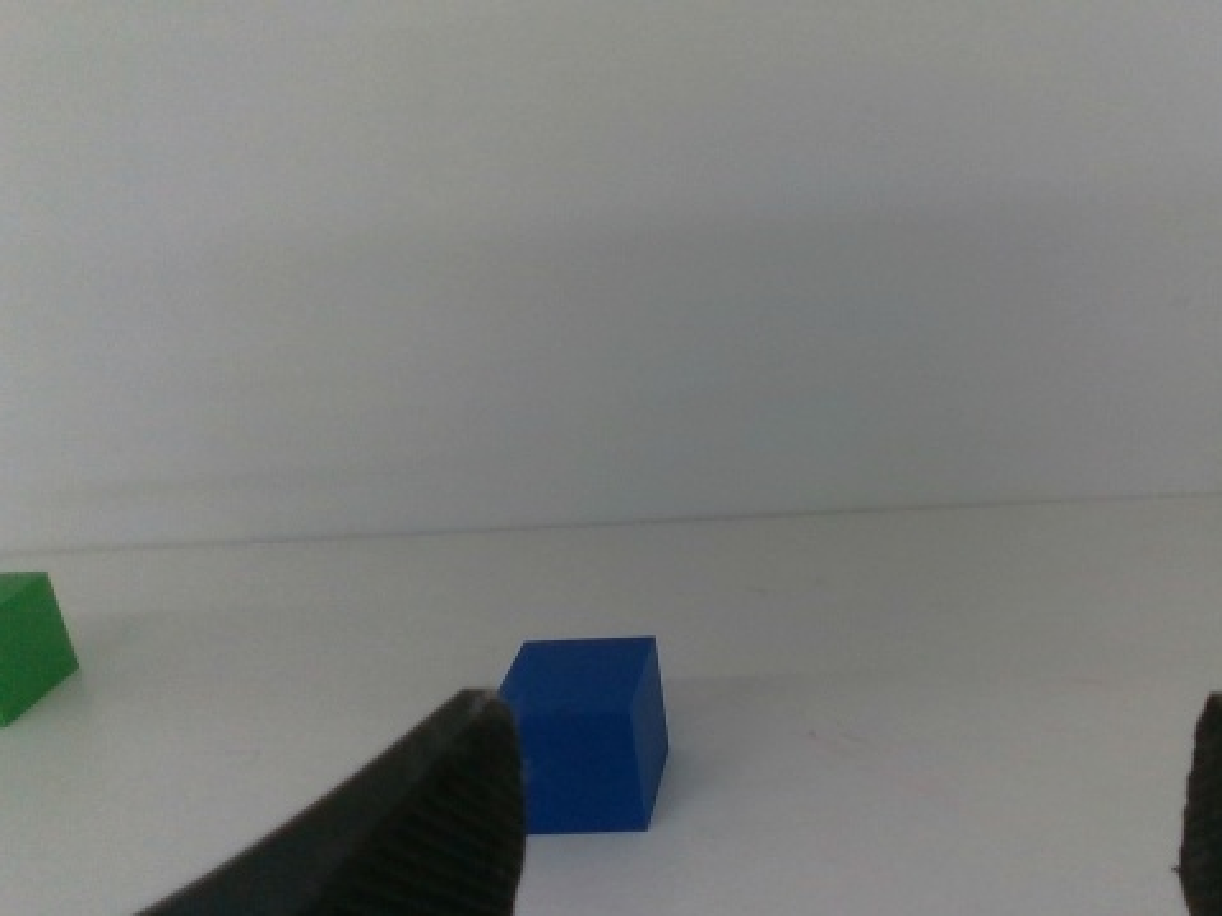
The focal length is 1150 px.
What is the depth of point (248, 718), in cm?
50.3
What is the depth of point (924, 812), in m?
0.411
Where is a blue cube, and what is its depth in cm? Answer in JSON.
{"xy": [588, 731], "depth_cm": 39.4}
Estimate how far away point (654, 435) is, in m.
0.663
